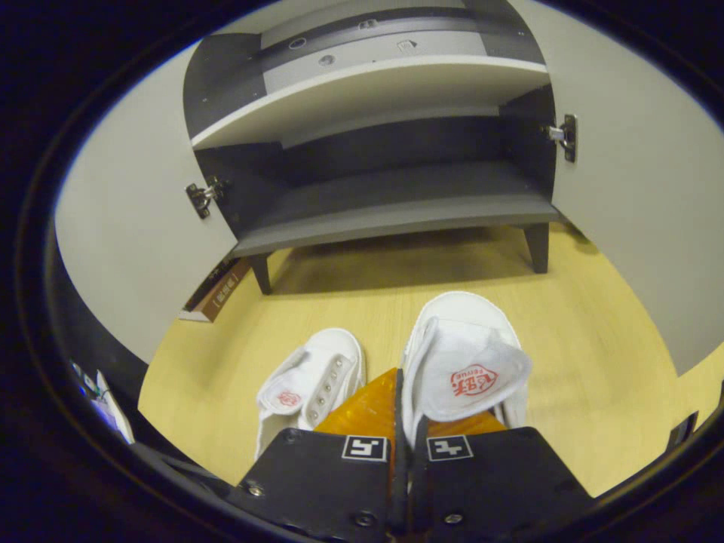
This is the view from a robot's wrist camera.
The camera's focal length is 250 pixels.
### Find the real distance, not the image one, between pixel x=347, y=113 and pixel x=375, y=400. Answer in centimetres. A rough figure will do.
46 cm

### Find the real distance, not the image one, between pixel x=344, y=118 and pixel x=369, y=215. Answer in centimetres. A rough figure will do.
28 cm

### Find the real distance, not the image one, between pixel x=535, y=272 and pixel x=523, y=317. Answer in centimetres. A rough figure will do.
10 cm

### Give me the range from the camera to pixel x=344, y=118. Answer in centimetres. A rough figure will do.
39 cm

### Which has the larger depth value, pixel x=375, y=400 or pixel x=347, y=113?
pixel x=347, y=113

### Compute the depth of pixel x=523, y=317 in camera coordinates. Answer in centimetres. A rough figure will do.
25 cm

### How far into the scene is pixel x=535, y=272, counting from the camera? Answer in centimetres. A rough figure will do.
29 cm

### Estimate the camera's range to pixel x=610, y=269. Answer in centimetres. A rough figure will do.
24 cm

